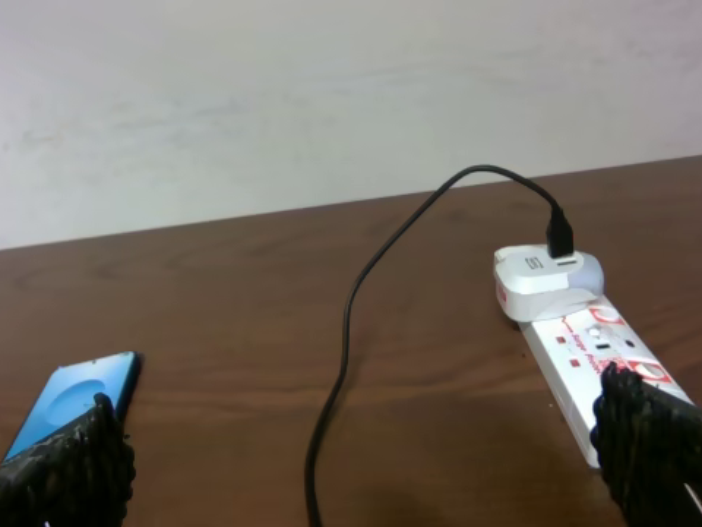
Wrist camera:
farther one between the spot at pixel x=614, y=476 and the spot at pixel x=306, y=43: the spot at pixel x=306, y=43
farther one between the spot at pixel x=471, y=372 and the spot at pixel x=9, y=334: the spot at pixel x=9, y=334
farther one between the spot at pixel x=244, y=372 and the spot at pixel x=302, y=259: the spot at pixel x=302, y=259
3D distance between the spot at pixel x=302, y=259 and the spot at pixel x=607, y=413: 436 mm
distance from camera to the spot at pixel x=607, y=413: 88 mm
